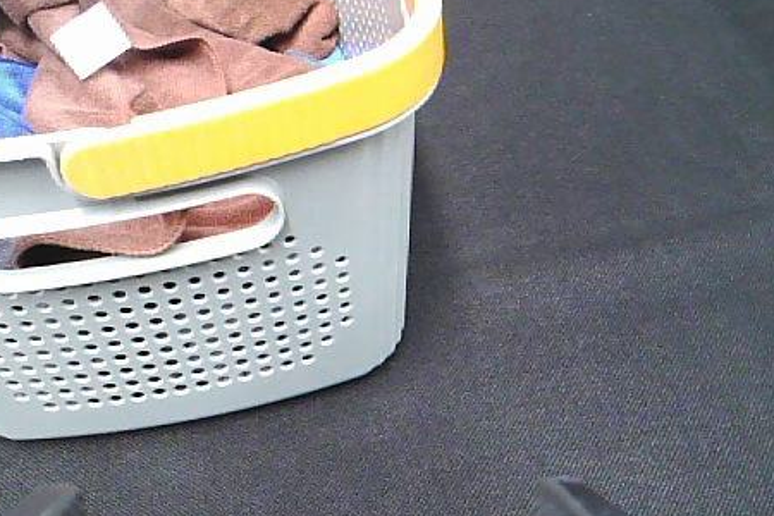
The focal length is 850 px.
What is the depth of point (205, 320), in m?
0.370
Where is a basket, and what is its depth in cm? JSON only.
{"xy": [276, 310], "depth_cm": 37.4}
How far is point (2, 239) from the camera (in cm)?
33.7
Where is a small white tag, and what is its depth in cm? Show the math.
Location: (92, 40)
Edge pixels: (64, 61), (116, 21)
Size in the image = √((116 - 64)² + (61 - 21)²) = 66 px
Actual size ≈ 3.4 cm
Distance from the camera = focal length × actual size / size in the image = 850 × 3.4 / 66 = 43.8 cm
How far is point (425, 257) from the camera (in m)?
0.492
